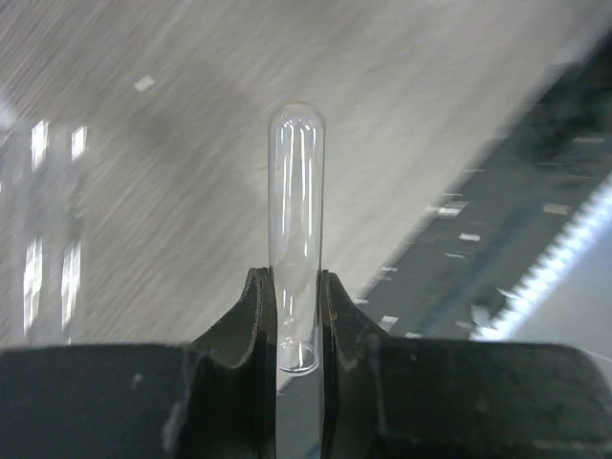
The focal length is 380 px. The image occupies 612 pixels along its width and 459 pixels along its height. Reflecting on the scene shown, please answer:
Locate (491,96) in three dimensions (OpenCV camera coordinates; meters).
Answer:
(0.127, -0.093, 0.256)

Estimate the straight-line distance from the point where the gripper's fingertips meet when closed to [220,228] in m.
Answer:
0.099

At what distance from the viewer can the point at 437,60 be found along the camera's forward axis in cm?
24.1

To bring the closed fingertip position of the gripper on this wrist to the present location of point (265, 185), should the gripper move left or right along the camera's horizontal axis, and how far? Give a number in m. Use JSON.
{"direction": "left", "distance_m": 0.022}

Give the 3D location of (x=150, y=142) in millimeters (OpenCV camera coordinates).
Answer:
(-88, -50, 211)

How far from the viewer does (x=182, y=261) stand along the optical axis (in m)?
0.231

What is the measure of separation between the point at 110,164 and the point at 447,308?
252mm

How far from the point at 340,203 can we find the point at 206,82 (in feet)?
0.359

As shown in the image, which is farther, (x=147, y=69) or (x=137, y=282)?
(x=137, y=282)

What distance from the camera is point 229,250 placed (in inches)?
9.33

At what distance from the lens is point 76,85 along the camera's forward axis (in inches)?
7.69

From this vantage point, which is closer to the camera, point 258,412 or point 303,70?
point 258,412

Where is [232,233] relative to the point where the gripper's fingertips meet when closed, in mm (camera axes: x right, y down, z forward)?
(-43, -17, 86)

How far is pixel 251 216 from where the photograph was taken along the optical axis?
0.772ft

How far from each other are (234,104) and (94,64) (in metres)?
0.075

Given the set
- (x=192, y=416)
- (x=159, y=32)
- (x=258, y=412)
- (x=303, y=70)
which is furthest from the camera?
(x=303, y=70)

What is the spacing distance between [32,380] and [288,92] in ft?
0.703

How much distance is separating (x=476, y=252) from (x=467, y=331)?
6.5 cm

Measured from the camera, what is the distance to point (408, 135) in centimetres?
24.8

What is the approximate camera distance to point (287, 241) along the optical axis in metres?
0.147

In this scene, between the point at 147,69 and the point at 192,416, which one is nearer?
the point at 192,416

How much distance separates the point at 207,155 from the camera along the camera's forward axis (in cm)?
22.0

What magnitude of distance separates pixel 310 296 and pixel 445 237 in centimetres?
17.0

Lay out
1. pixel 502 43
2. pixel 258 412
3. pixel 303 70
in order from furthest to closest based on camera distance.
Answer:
1. pixel 502 43
2. pixel 303 70
3. pixel 258 412

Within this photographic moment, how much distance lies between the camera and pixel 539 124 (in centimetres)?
26.9

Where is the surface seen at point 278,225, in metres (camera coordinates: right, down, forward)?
(-0.011, -0.002, 0.149)

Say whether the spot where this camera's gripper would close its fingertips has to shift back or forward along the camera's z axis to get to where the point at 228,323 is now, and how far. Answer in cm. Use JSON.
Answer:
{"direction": "back", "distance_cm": 6.0}
